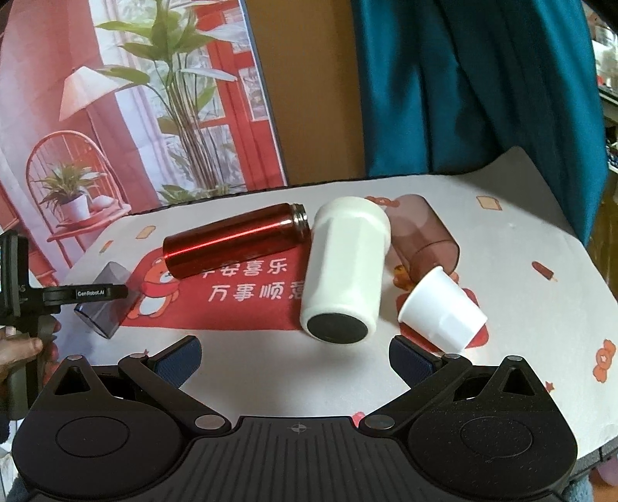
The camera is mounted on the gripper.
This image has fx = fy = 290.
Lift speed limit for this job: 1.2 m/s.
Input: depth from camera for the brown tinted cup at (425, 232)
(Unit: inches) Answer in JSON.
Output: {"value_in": 11.2}
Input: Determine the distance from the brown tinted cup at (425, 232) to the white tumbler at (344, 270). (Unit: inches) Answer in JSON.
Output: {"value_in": 4.4}
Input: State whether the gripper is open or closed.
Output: Open
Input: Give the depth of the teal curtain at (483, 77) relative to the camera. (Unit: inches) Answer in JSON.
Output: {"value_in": 11.1}
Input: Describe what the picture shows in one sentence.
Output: A black two-jawed gripper faces a white patterned table holding a red metallic bottle, a pale bottle with a dark base, a brown tinted cup, a white cup and a clear grey container, with a teal curtain and a printed plant scene behind.
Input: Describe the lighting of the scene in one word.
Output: Bright
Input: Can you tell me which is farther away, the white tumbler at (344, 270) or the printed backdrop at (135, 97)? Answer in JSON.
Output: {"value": "printed backdrop"}
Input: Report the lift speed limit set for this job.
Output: 1.2 m/s
